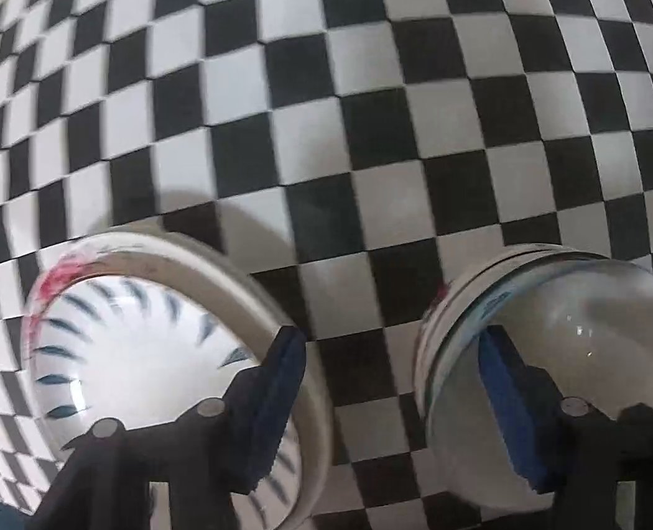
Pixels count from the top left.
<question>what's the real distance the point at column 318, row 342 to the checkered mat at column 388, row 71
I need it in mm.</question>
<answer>Straight line: 169 mm.</answer>
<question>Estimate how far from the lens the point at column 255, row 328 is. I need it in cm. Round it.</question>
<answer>Looks like 19 cm.</answer>
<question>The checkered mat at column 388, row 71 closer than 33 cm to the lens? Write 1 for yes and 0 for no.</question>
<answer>1</answer>
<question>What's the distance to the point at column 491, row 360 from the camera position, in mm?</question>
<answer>The camera is 104 mm from the point at column 491, row 360.</answer>
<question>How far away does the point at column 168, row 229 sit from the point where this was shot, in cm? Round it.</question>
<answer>Looks like 22 cm.</answer>
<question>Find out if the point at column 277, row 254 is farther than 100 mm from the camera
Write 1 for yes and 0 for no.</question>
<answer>1</answer>
